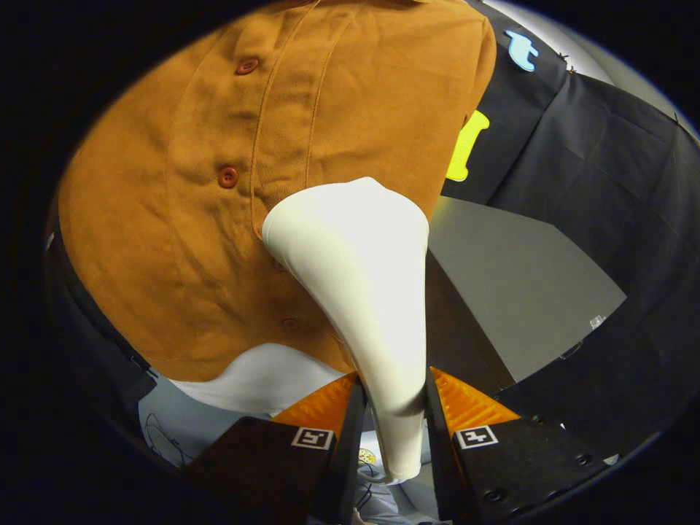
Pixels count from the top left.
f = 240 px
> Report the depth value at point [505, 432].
4.9 centimeters
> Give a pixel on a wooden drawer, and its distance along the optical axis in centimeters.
Not found
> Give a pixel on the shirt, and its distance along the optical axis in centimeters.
[216, 182], 13.4 centimeters
